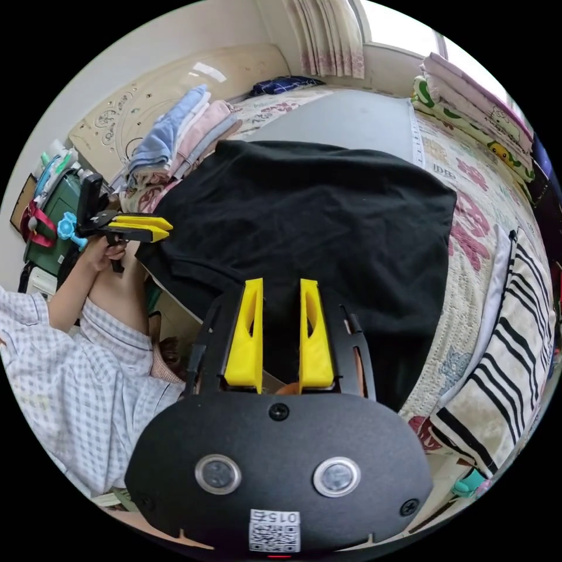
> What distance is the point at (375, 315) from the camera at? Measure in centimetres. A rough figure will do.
Approximately 16 centimetres.
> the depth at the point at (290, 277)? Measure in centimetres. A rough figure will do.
About 20 centimetres from the camera.
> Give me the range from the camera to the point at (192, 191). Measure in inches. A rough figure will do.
Estimated at 13 inches.
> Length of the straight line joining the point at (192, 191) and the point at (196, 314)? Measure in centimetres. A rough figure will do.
They're about 29 centimetres apart.
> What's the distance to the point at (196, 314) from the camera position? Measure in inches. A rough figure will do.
9 inches.
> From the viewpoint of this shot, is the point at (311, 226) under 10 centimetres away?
no
